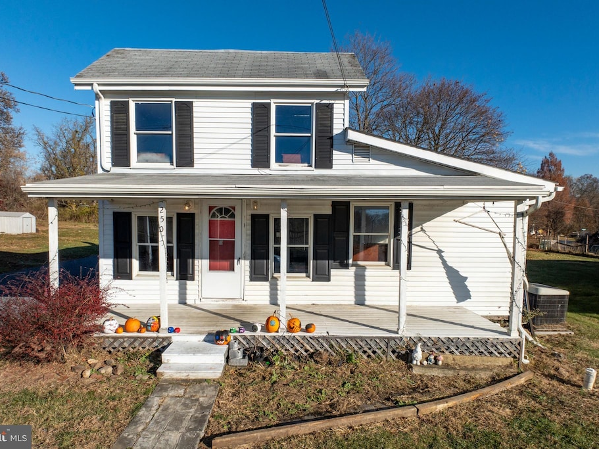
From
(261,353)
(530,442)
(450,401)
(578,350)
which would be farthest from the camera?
(578,350)

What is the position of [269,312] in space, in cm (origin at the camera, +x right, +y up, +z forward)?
(-59, -175, 618)

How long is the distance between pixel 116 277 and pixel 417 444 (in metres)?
6.10

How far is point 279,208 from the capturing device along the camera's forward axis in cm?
663

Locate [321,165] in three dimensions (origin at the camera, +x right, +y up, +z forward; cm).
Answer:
(48, 126, 662)

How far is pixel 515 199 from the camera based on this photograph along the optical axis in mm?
5056

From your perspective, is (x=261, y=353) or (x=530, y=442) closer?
(x=530, y=442)

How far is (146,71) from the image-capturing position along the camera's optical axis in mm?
6646

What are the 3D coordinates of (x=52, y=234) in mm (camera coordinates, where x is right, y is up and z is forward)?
(-4023, -160, 5015)

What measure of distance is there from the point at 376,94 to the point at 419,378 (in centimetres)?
1901

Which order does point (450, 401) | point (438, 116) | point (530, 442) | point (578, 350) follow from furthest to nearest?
point (438, 116) > point (578, 350) > point (450, 401) > point (530, 442)

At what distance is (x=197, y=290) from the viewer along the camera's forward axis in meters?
6.61

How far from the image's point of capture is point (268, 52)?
8.36 m

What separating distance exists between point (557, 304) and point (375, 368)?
15.3ft

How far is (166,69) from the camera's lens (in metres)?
6.88

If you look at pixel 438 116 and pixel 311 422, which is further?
pixel 438 116

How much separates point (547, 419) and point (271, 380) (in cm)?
344

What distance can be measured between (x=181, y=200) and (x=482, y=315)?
22.8 ft

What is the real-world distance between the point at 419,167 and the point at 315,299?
3.56 meters

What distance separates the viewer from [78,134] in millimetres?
28964

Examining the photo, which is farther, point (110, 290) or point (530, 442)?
point (110, 290)

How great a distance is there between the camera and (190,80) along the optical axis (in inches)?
247

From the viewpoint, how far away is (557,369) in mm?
4995
